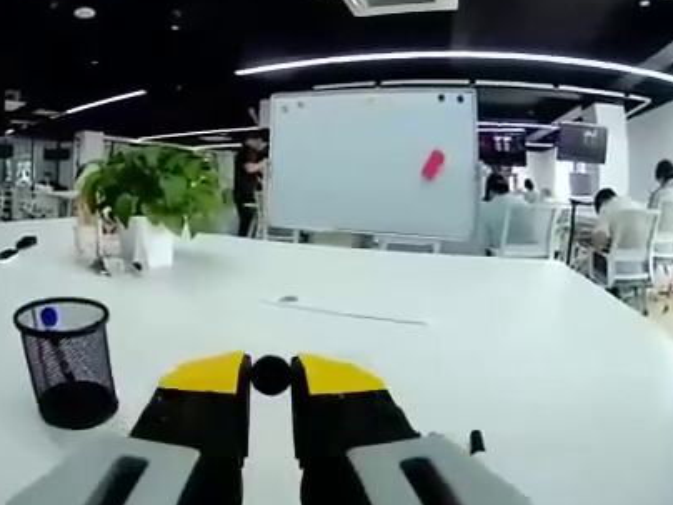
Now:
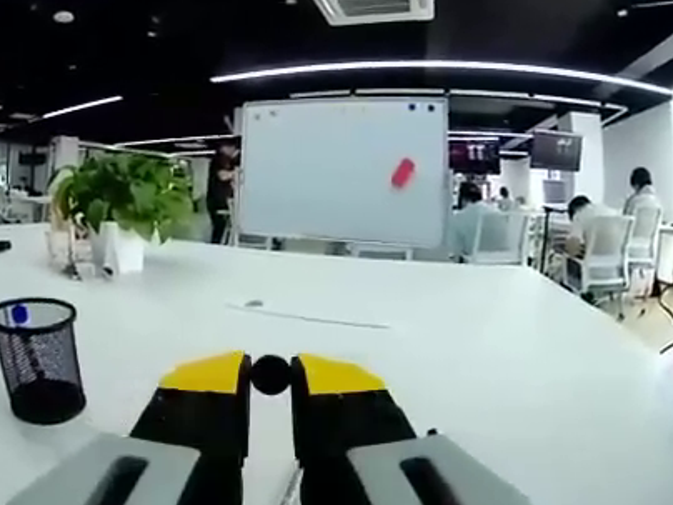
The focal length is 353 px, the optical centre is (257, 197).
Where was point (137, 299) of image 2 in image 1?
[167, 294]
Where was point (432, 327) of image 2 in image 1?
[468, 323]
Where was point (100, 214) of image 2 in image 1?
[129, 208]
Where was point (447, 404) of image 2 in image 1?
[487, 403]
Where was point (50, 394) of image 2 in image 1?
[81, 397]
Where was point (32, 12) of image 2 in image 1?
[52, 10]
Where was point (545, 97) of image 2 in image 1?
[570, 88]
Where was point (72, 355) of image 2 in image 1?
[104, 357]
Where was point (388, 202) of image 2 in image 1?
[418, 194]
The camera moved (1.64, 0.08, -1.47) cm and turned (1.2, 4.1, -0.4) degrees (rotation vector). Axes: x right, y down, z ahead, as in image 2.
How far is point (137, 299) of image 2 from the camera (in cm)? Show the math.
In image 1: (167, 294)
Lens distortion: too large to triangulate
Depth ≈ 63.4 cm
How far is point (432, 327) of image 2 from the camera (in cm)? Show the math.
In image 1: (468, 323)
Lens distortion: too large to triangulate
Depth ≈ 49.8 cm
